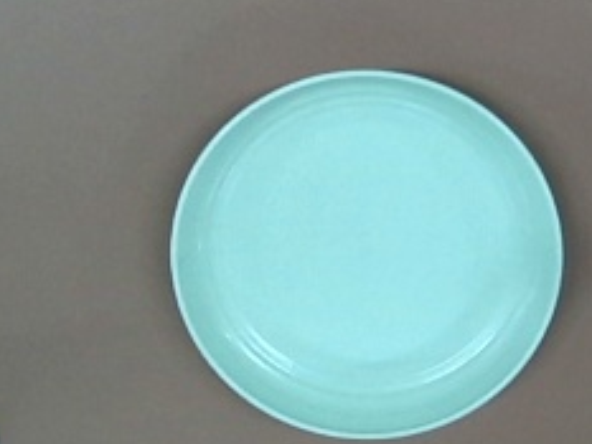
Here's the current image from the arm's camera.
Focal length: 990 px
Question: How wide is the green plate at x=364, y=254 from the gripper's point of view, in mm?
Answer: 199 mm

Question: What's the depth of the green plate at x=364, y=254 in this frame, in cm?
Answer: 52 cm

